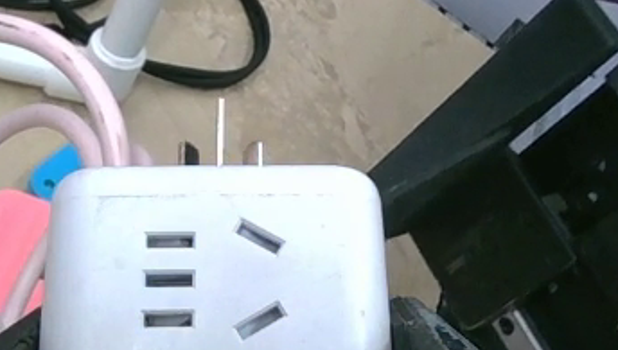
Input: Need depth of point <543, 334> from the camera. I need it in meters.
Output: 0.239 m
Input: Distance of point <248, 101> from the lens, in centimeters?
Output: 54.8 cm
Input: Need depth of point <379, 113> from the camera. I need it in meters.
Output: 0.611 m
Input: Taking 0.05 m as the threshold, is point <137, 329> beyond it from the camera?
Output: Yes
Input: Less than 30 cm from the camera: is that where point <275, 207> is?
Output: Yes
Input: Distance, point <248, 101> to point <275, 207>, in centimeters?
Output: 42.8 cm
